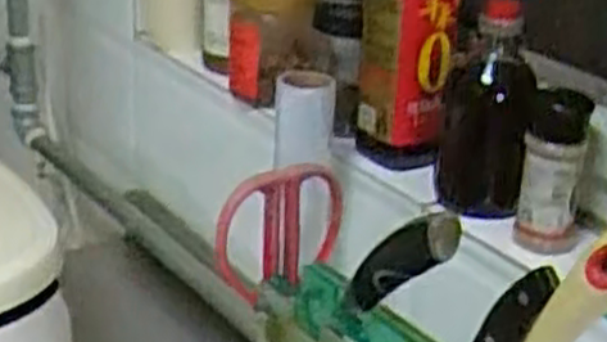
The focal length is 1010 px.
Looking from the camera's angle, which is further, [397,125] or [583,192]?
[397,125]

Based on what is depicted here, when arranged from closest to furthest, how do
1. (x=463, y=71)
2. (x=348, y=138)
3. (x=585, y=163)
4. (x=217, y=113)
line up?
(x=585, y=163) → (x=463, y=71) → (x=348, y=138) → (x=217, y=113)

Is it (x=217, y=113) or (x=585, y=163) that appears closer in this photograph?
(x=585, y=163)

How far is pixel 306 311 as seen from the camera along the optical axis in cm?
64.6

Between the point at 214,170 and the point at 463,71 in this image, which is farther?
the point at 214,170

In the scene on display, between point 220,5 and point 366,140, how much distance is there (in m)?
0.25

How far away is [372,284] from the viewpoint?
61.2cm

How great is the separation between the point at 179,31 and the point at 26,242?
355 mm

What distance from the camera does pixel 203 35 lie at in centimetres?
101.9

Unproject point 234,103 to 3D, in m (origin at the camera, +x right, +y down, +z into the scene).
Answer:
(-0.061, -0.060, 0.900)

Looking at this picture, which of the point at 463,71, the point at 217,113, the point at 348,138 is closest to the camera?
the point at 463,71

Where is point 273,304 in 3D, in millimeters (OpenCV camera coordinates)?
(-19, 85, 653)

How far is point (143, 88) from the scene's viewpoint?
1004 millimetres

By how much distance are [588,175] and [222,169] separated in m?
0.39

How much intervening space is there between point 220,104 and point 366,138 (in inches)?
7.42

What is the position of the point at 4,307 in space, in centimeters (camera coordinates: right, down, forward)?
(-21.4, 9.8, 73.8)

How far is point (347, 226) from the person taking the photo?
2.667ft

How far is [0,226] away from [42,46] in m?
0.34

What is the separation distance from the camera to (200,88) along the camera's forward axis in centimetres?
93.9

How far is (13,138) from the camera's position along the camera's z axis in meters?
1.14

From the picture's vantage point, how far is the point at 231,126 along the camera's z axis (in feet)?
2.95

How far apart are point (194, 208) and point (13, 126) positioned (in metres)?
0.26

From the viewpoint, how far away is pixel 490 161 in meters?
0.73
